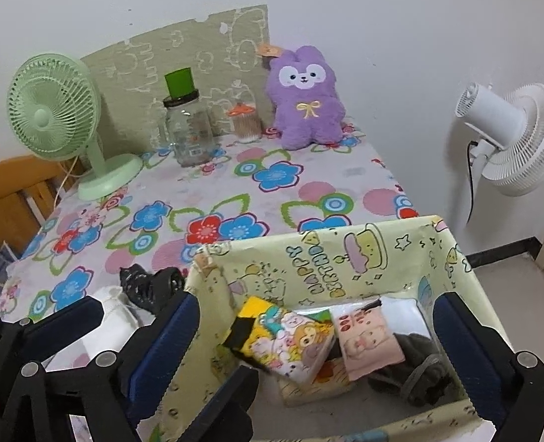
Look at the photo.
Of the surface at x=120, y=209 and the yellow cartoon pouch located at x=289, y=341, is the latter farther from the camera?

nope

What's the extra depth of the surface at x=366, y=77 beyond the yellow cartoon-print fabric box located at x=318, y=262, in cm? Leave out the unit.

38.2

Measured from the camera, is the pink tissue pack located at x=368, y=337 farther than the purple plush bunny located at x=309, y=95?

nope

